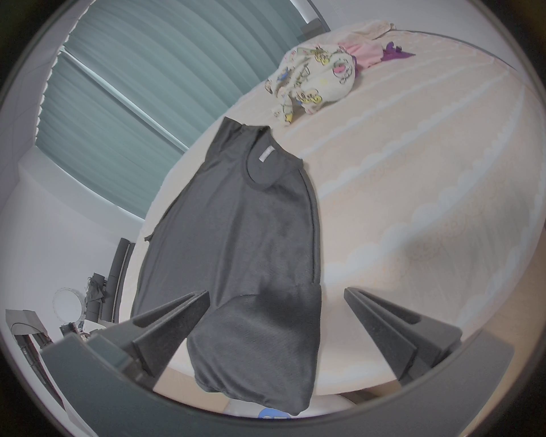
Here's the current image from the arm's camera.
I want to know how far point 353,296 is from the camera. 3.0 inches
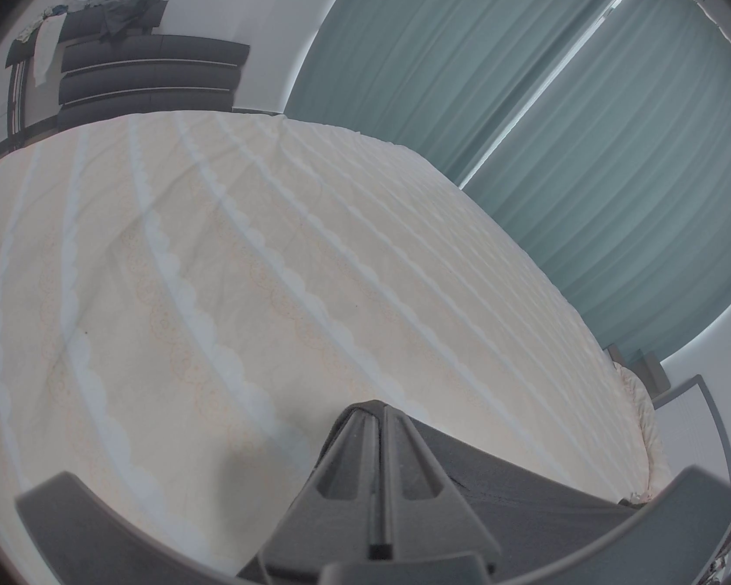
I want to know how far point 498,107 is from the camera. 33.3 inches
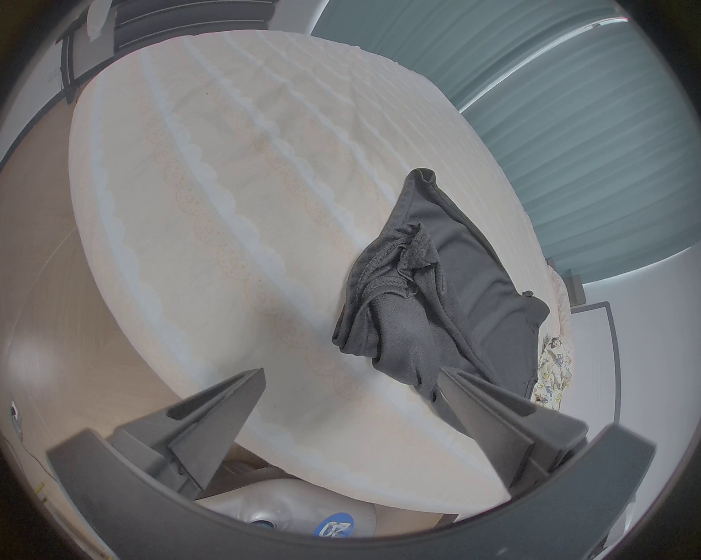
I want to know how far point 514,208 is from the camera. 25.8 inches
